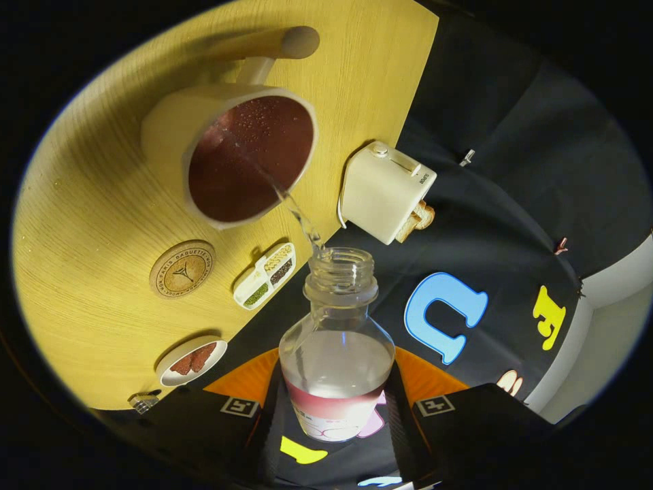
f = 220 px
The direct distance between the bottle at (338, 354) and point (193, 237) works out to 199 millimetres.
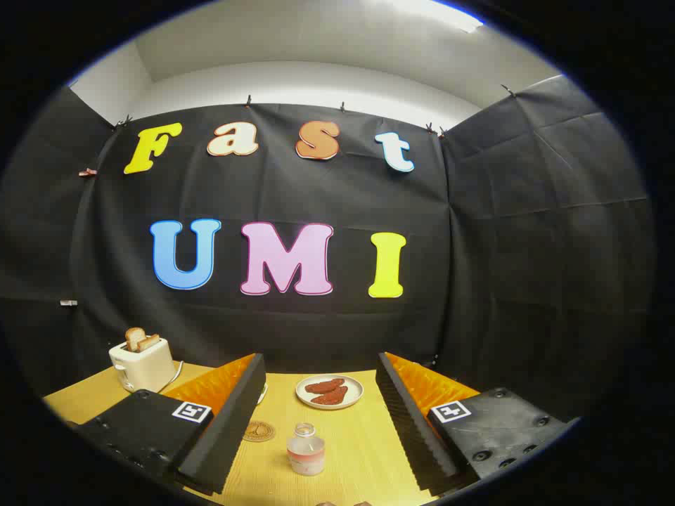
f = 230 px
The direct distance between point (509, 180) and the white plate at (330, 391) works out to 1049 millimetres.
